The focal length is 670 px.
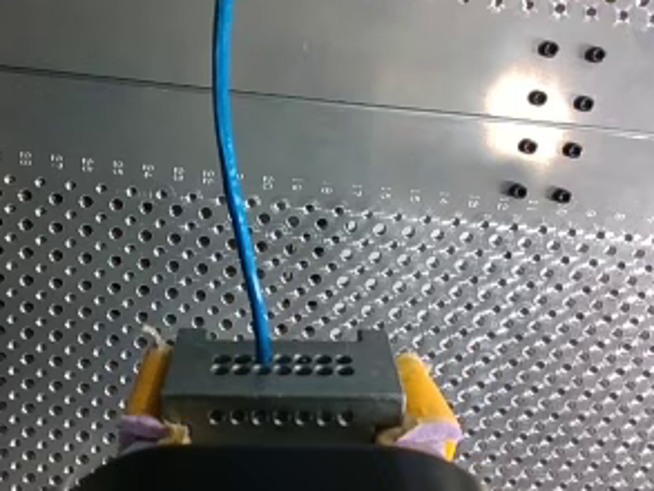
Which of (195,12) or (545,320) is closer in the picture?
(195,12)

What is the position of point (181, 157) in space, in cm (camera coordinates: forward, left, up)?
(43.9, 9.6, 5.8)

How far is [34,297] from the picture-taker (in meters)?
0.456

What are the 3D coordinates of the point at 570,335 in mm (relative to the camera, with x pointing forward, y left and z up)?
(497, -174, -65)

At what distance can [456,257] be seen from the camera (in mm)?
474

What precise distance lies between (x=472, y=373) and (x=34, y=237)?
326 millimetres

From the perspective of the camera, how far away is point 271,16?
0.421 meters

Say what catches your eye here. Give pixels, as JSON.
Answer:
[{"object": "dark grey rectangular connector", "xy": [280, 378]}]

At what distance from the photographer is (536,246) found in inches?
18.77

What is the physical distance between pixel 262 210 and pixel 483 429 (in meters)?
0.237

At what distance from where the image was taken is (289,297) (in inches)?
18.59

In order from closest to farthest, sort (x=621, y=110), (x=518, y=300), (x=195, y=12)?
(x=195, y=12) < (x=621, y=110) < (x=518, y=300)

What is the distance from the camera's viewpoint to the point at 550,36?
43.9 centimetres

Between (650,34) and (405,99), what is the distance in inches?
6.14

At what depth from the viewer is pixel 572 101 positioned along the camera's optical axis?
451mm

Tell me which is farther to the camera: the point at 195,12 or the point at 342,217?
the point at 342,217

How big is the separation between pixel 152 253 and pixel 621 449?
0.382 m

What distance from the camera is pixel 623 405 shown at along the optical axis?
0.517 metres
